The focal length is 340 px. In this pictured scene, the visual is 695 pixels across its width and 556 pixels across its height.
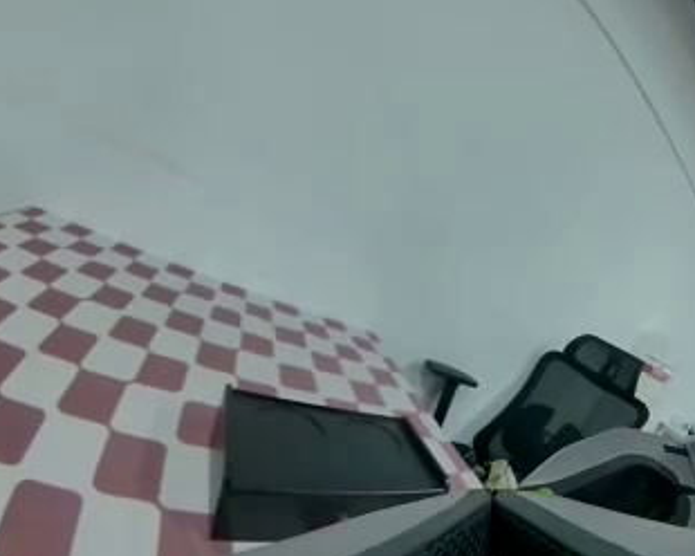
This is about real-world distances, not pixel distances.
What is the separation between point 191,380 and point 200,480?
0.610 feet

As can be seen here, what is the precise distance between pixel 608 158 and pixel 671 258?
2.848 ft

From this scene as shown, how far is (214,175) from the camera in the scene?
864 millimetres

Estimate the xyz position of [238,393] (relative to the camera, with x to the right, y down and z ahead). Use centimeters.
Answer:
(-12.7, 12.4, 38.8)

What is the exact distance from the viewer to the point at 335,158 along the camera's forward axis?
909mm

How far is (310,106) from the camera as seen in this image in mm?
860

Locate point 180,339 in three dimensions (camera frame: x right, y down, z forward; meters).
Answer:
(-0.283, 0.095, 0.586)

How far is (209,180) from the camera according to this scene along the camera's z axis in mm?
865

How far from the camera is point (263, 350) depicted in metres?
0.672

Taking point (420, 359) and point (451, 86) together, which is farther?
point (420, 359)

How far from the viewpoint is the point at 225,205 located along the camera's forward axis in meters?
0.889

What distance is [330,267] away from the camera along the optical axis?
0.986 metres

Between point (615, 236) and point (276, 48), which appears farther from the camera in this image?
point (615, 236)

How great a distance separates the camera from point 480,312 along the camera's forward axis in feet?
3.699

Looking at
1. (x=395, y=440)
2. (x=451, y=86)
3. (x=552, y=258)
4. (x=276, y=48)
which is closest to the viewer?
(x=395, y=440)

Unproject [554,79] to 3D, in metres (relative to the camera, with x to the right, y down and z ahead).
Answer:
(0.634, -0.713, 0.931)

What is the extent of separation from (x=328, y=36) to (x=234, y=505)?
3.135ft

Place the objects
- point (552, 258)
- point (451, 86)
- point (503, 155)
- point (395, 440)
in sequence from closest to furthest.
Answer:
point (395, 440) < point (451, 86) < point (503, 155) < point (552, 258)

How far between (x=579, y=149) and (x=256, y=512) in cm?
136.5

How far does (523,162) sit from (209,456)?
112.7cm

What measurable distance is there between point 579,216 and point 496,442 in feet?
3.229

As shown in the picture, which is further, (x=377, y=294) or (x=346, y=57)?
(x=377, y=294)

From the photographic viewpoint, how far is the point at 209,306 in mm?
761
